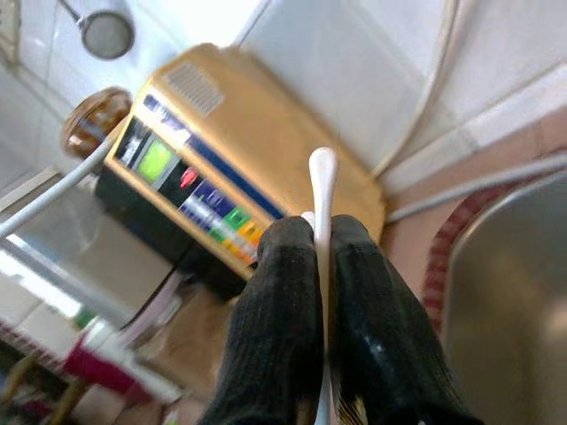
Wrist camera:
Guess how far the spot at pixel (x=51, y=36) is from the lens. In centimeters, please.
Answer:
54.6 cm, roughly.
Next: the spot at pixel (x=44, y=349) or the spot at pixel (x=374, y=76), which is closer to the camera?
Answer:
It's the spot at pixel (x=374, y=76).
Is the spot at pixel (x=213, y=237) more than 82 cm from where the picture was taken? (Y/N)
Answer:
N.
